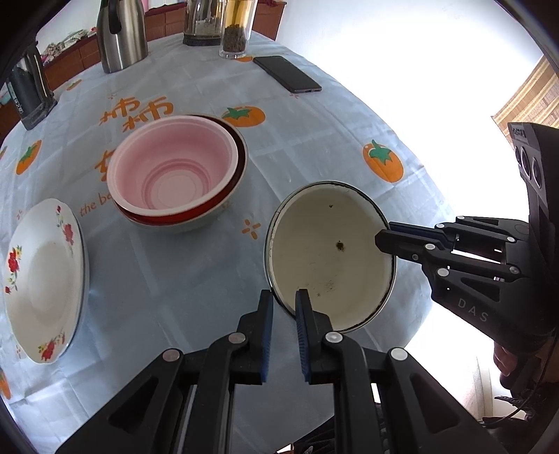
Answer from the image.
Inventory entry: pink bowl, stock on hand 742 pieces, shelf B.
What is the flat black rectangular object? It looks like a smartphone lying on the table.
Depth of the surface at <109, 271> from the viewer (millimetres)? 167
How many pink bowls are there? There is one pink bowl.
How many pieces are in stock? 742 pieces
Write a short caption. Black grippers reach over a table with dishes on an orange-patterned tablecloth.
